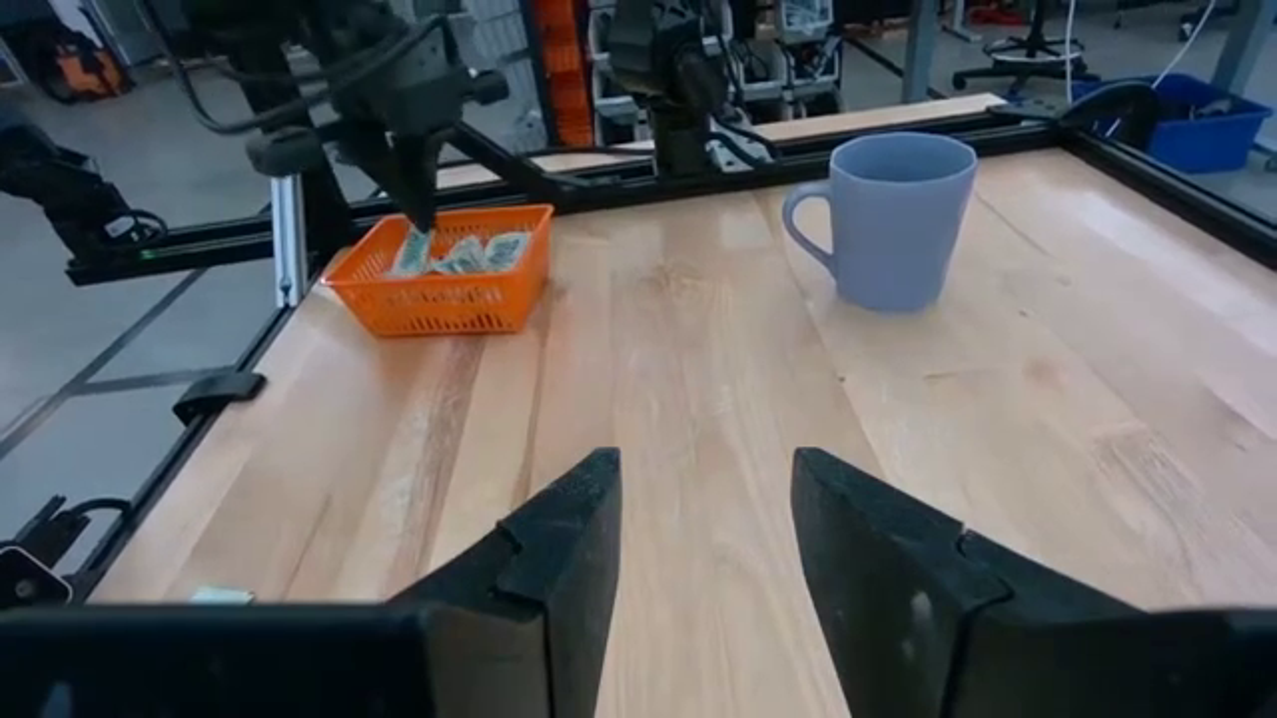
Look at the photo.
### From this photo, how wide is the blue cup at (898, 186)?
Around 10.7 centimetres.

